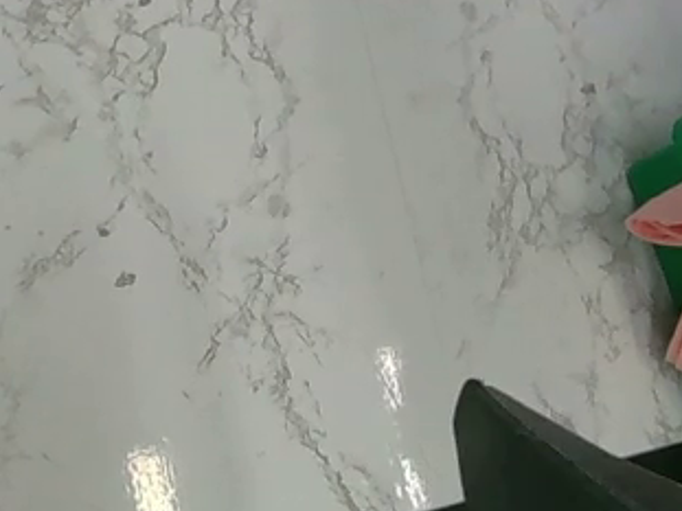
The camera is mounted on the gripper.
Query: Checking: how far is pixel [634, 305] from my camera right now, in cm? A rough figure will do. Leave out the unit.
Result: 55
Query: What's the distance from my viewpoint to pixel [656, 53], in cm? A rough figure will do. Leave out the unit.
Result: 63
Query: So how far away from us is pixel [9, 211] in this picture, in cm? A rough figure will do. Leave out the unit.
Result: 38
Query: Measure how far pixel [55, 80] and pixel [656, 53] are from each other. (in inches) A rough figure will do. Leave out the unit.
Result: 16
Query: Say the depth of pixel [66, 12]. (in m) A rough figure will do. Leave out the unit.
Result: 0.42
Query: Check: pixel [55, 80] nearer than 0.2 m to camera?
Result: no
